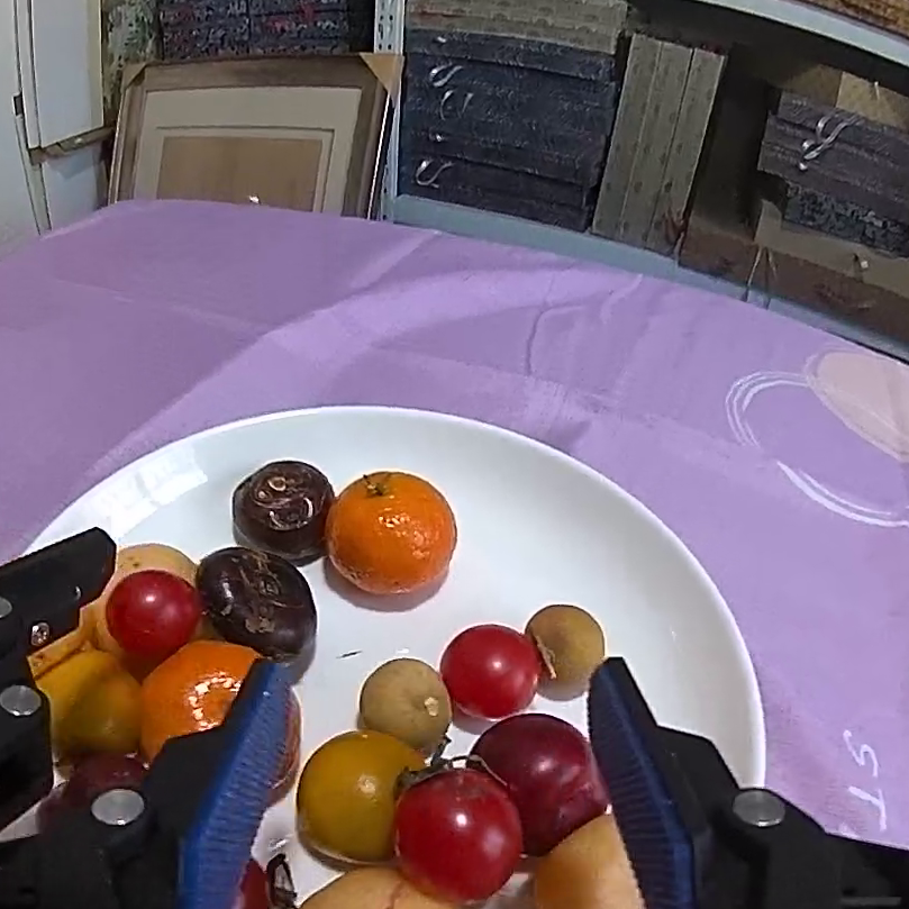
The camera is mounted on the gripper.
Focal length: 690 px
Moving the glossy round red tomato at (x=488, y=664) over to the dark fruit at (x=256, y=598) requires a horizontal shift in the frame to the left.
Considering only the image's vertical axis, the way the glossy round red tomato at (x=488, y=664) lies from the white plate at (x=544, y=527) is down.
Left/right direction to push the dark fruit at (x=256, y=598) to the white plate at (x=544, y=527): right.
